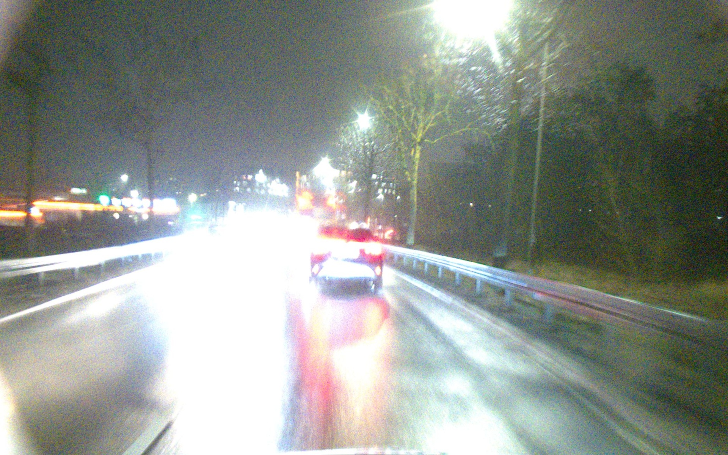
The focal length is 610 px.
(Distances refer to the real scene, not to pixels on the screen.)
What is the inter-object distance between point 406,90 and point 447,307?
588 inches

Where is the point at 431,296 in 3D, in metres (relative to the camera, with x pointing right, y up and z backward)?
(1.35, -1.52, -13.49)

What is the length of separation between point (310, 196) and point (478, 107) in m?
20.3

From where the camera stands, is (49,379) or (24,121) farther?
(24,121)

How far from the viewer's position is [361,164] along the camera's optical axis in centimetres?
3841

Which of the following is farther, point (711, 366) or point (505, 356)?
point (505, 356)

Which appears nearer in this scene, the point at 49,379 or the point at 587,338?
the point at 49,379

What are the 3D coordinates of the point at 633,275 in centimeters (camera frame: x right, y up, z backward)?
(805, -150, -1872)

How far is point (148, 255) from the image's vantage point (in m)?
24.7

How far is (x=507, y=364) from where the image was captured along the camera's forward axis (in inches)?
267

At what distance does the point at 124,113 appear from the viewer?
24.3m

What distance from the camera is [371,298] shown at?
512 inches

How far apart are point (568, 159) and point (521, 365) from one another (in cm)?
3665

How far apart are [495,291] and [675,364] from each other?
23.3 ft

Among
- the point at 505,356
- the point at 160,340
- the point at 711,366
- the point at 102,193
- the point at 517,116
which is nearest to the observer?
the point at 711,366

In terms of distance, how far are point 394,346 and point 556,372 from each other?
2085 mm

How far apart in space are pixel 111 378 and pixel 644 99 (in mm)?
38472

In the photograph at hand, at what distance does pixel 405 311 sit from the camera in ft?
35.1

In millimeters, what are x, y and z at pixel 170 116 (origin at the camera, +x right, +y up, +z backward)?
(-8272, 4217, -25376)

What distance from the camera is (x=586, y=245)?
3199 centimetres

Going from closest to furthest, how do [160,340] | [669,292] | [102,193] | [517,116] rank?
[160,340] < [517,116] < [669,292] < [102,193]

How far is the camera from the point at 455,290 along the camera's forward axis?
1399cm

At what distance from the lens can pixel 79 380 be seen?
5.97m
